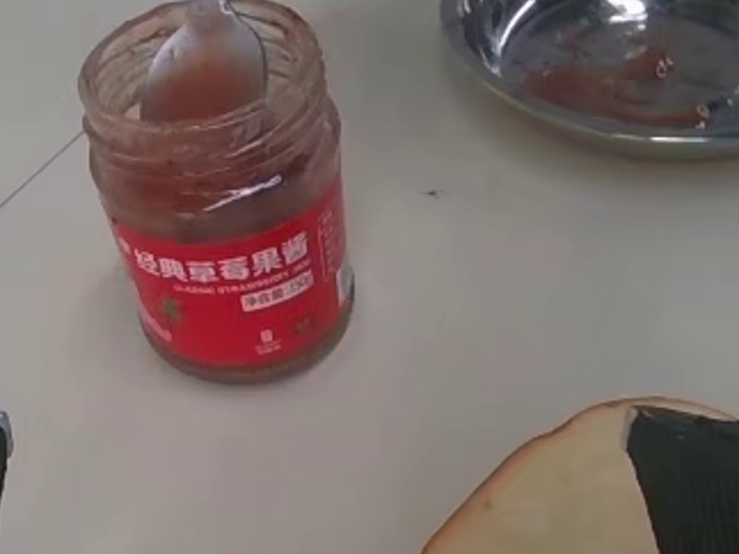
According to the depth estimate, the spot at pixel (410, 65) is 0.34 meters from the camera.
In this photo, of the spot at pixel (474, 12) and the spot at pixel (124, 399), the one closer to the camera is the spot at pixel (124, 399).
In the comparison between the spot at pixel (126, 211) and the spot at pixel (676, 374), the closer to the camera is the spot at pixel (126, 211).
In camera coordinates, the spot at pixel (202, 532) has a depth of 0.21 meters.
